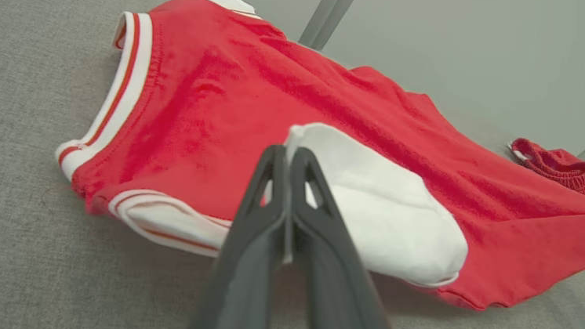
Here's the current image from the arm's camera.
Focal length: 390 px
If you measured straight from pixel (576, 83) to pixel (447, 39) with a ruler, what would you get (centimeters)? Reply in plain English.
About 41 cm, straight-line.
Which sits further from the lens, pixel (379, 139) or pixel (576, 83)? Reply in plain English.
Pixel (576, 83), I'd say.
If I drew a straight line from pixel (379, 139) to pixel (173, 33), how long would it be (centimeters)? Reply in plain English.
Around 19 cm.
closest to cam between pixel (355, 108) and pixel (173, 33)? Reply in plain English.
Should be pixel (173, 33).
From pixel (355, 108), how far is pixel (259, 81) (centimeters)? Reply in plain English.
My estimate is 9 cm.
